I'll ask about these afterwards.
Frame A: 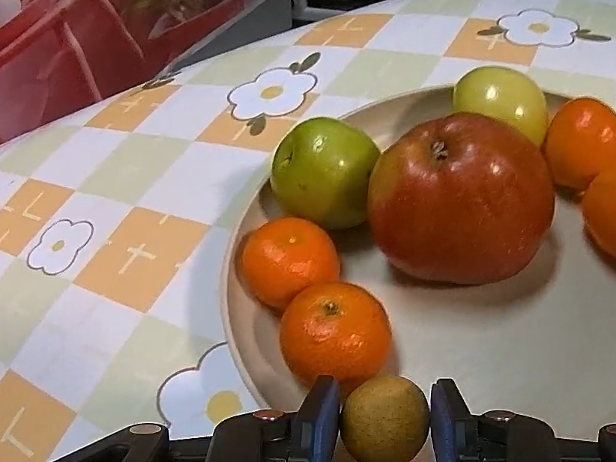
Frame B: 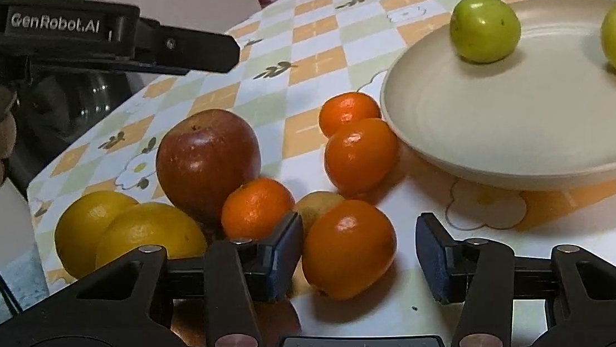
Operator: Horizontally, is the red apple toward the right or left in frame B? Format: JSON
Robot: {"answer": "left"}
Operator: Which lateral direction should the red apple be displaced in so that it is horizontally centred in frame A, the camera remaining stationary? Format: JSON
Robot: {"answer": "left"}
